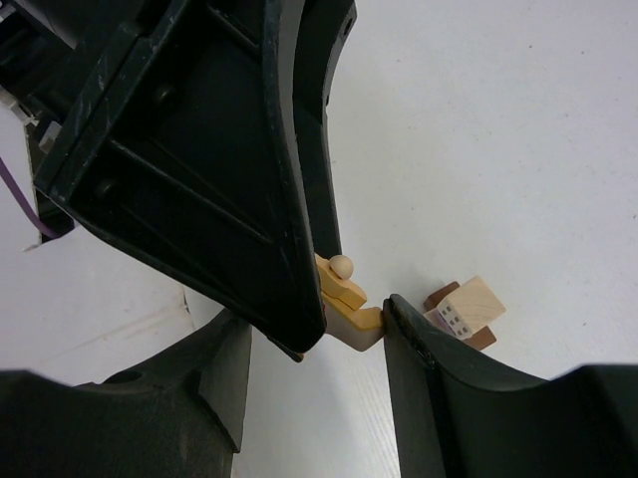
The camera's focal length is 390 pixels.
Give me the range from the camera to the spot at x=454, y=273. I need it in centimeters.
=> 37.0 centimeters.
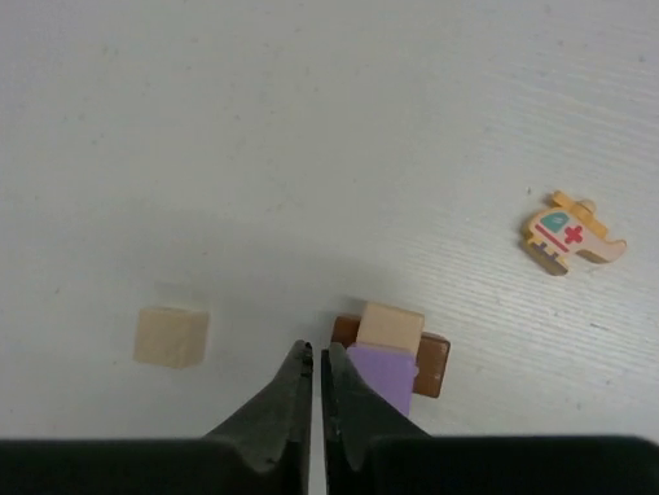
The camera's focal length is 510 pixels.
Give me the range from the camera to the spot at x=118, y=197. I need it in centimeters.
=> 31.6 centimeters.
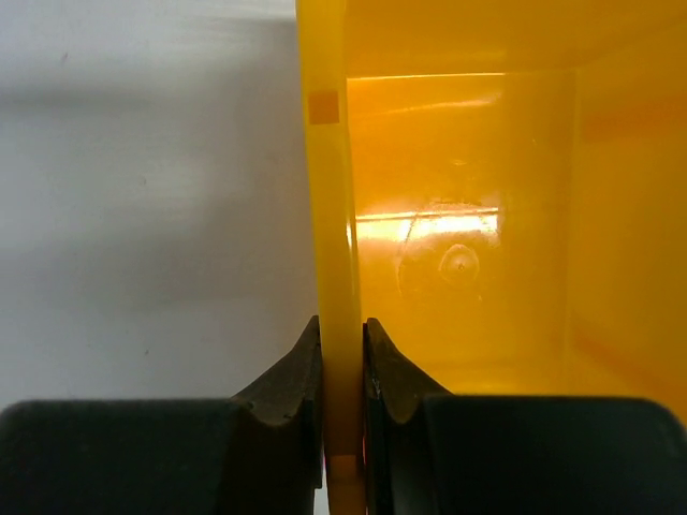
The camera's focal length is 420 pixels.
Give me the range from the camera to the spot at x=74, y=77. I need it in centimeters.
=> 14.7 centimeters.
